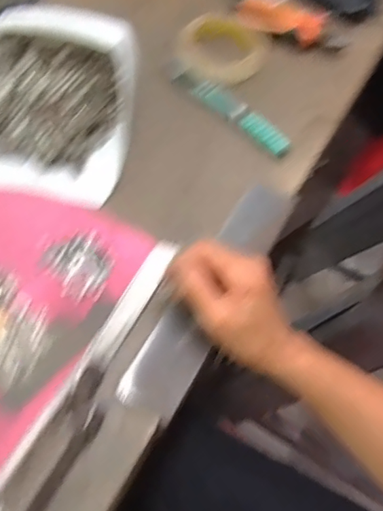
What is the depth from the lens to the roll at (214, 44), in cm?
60.4
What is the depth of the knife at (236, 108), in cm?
57.3
